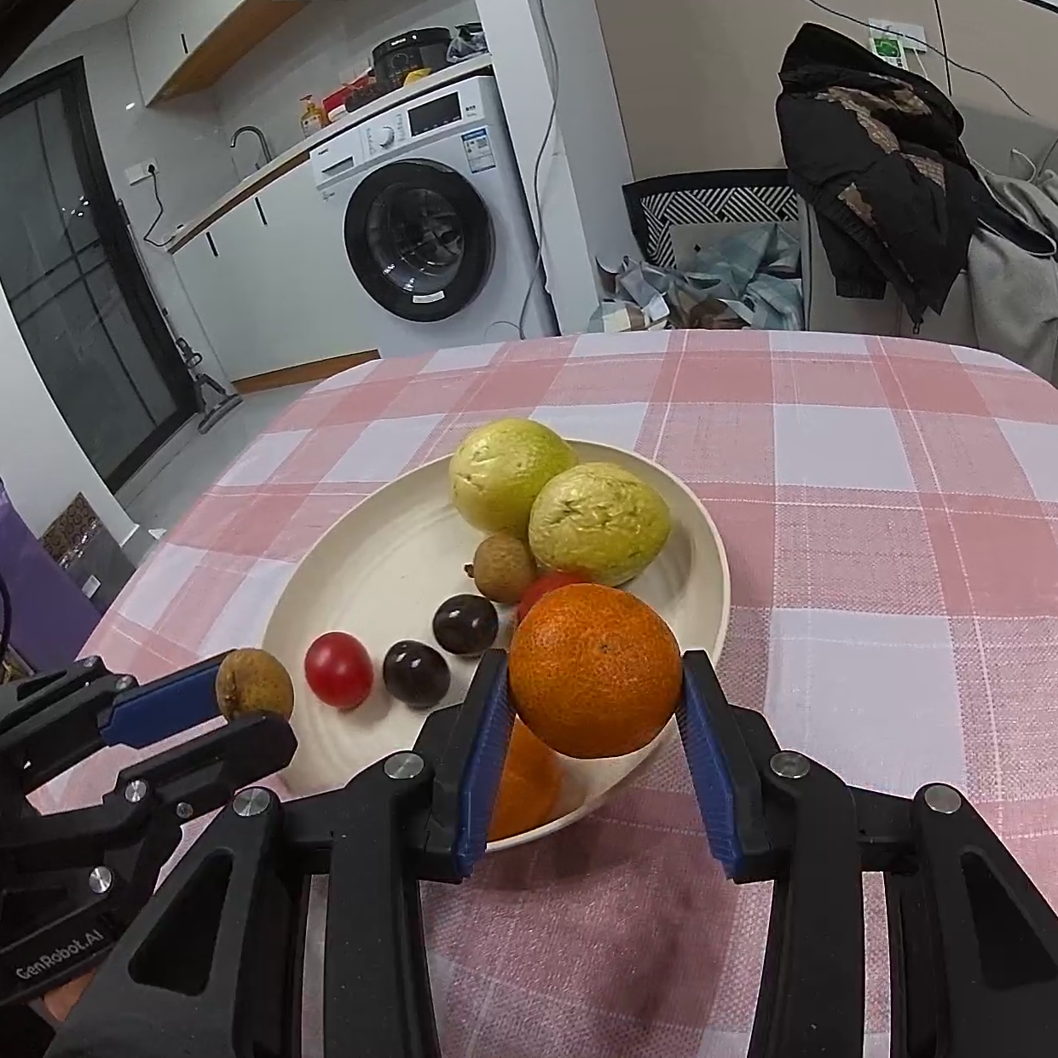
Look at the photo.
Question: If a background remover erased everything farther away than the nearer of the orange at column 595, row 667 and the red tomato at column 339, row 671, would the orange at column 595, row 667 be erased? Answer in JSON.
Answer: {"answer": "no"}

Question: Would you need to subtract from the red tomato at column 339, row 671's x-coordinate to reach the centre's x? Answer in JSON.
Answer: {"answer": "no"}

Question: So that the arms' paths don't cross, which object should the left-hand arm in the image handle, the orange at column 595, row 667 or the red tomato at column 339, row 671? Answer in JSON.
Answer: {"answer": "the red tomato"}

